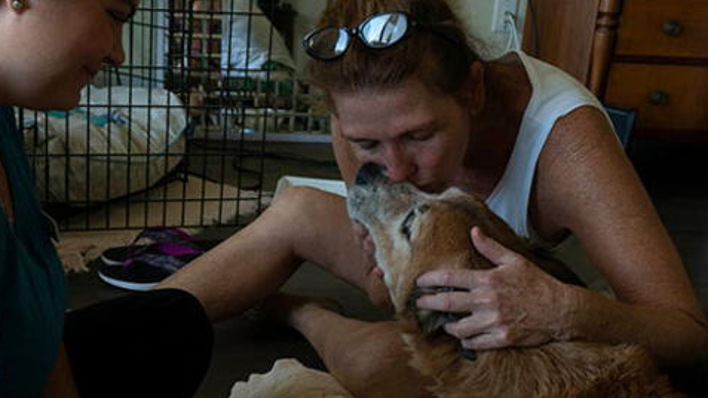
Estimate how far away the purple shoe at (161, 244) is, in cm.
277.9
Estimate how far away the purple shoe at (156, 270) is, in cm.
255.7
